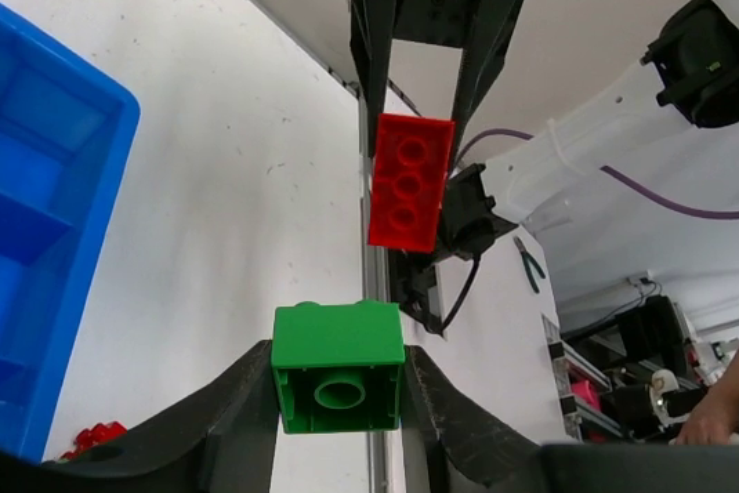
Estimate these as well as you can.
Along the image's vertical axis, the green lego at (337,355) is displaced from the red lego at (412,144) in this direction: down.
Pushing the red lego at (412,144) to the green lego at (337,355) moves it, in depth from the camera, closer
